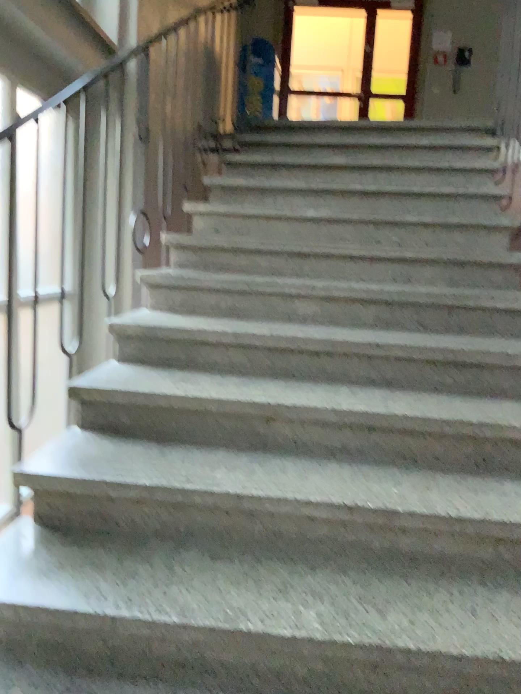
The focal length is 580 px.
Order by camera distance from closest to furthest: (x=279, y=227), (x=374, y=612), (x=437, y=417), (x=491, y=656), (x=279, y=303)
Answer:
(x=491, y=656) < (x=374, y=612) < (x=437, y=417) < (x=279, y=303) < (x=279, y=227)

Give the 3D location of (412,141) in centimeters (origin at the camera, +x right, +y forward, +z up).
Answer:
(98, 371, 127)

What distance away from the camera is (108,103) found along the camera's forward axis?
2781 millimetres

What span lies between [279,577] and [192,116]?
237cm

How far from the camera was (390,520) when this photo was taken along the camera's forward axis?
1.46 metres

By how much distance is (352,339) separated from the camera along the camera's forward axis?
2.12 m

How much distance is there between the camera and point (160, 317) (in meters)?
2.26

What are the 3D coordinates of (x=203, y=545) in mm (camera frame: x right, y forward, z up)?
(-148, 1530, -543)

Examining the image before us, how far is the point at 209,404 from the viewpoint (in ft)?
5.92

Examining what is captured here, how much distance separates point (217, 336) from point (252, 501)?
720mm

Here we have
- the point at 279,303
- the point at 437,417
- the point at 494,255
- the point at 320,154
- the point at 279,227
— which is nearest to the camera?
the point at 437,417

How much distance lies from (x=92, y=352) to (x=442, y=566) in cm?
154

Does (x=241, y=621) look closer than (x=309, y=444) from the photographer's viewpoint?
Yes

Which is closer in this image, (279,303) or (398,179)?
(279,303)

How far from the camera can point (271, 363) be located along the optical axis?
204 cm

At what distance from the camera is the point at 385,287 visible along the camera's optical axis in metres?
2.37

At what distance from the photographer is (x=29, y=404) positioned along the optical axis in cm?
237

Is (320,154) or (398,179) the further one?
(320,154)

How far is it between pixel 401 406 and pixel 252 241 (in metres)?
1.31

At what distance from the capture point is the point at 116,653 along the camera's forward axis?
1.28 metres

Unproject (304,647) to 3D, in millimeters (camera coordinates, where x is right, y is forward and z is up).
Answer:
(92, 1198, -638)

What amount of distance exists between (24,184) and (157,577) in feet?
5.75

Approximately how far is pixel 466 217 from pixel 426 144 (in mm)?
987
